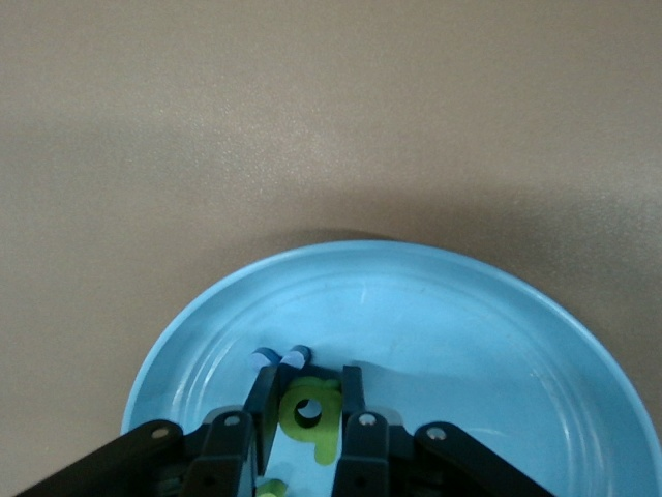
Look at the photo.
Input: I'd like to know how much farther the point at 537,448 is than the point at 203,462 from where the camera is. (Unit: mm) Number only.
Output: 66
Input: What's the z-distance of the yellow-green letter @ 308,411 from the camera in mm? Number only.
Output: 158
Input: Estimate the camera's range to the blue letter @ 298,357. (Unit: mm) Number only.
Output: 161
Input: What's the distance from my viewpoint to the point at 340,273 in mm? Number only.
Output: 154
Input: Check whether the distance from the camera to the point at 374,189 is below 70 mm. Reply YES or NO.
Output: NO
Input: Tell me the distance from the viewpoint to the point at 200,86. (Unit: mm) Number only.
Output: 160
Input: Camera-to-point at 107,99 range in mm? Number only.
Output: 166
